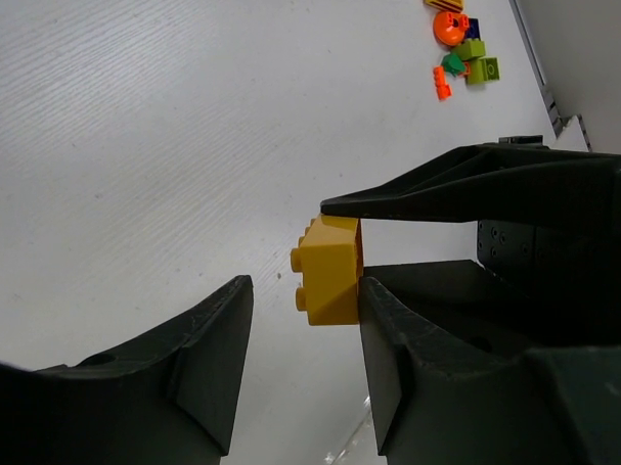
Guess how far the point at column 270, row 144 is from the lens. Around 38.7 cm
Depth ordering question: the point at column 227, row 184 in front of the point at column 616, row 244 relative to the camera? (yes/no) No
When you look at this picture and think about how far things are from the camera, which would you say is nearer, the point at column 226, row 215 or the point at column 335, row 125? The point at column 226, row 215
